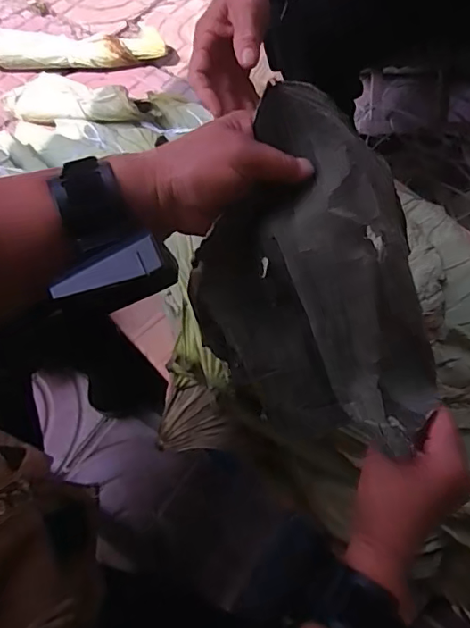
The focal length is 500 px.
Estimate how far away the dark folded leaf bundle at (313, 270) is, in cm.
34.1
